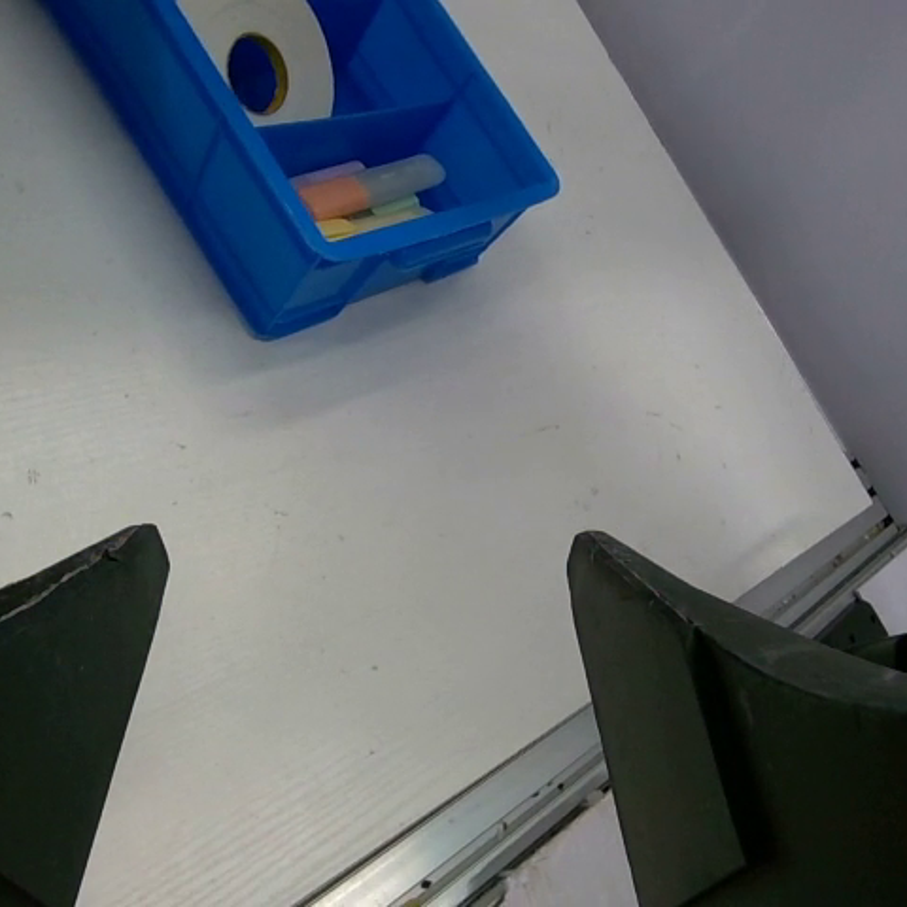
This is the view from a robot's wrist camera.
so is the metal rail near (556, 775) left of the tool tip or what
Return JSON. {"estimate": false}
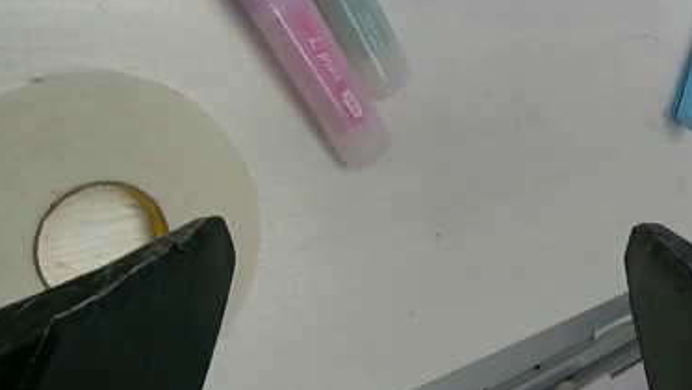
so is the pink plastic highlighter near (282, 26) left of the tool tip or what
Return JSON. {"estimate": true}
